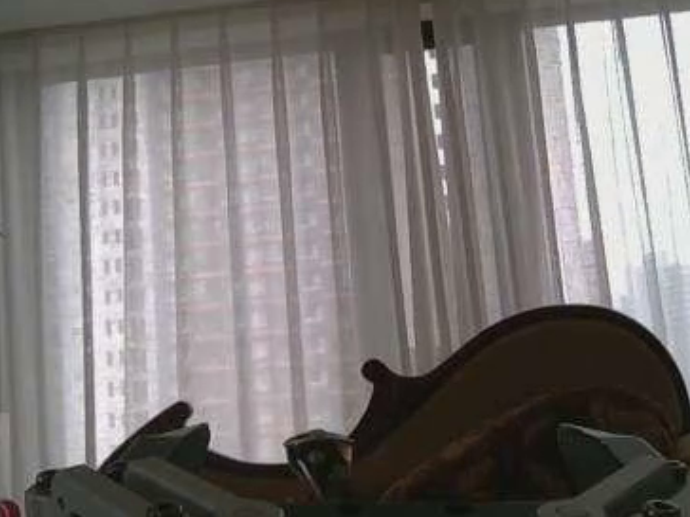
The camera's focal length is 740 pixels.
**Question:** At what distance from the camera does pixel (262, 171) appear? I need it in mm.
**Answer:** 2716 mm

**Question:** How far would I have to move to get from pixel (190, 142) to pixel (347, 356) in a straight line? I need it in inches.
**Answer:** 38.7 in

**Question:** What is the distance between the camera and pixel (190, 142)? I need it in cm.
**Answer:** 276.0 cm

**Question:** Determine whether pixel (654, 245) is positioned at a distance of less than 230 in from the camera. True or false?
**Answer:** true

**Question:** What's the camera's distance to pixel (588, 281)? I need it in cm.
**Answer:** 255.0 cm

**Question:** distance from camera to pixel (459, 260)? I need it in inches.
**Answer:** 102.2 in

